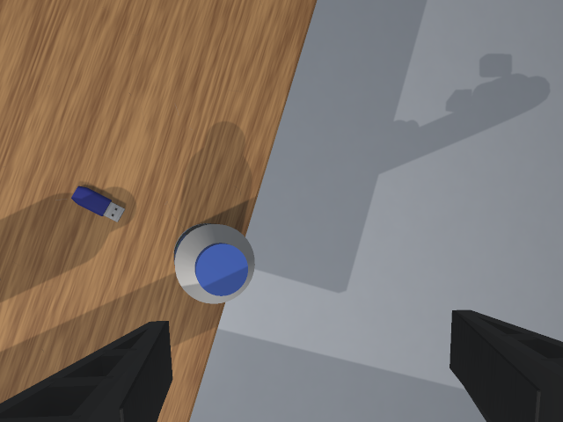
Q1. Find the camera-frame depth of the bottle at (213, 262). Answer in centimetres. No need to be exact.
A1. Maybe 25cm.

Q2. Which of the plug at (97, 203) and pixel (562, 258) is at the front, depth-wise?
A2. The plug at (97, 203).

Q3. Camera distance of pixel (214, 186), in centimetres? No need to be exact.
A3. 37cm or so.

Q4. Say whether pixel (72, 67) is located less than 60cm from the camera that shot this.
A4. Yes.

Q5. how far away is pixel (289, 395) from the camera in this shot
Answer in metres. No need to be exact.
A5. The depth is 1.22m.

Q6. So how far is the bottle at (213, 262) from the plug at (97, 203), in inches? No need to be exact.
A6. They're about 6in apart.

